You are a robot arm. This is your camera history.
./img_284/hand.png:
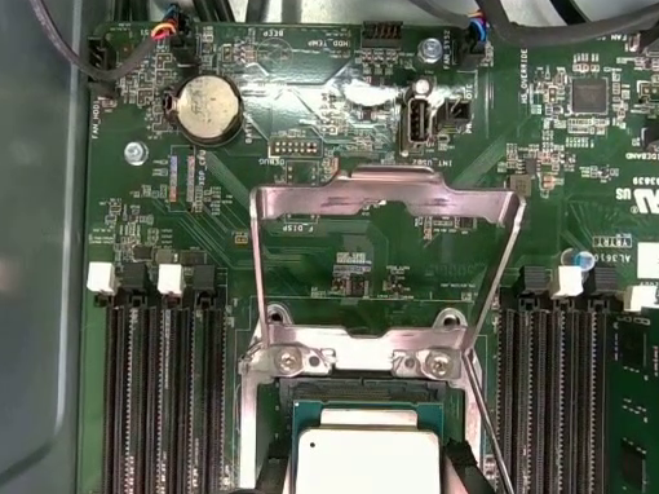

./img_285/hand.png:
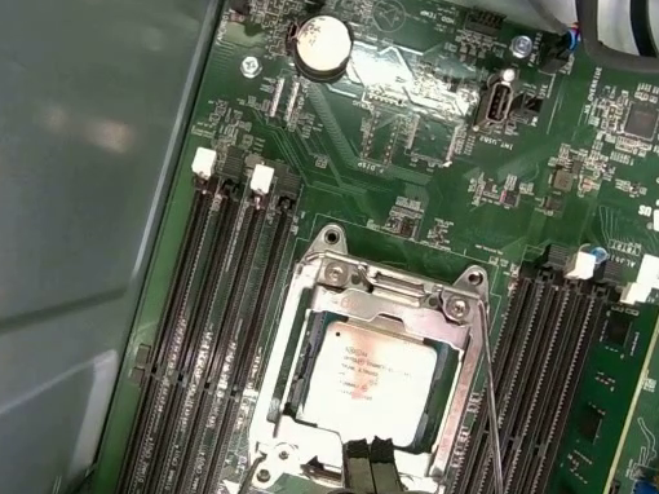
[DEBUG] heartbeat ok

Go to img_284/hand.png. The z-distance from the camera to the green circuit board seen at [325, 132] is 16.5 centimetres.
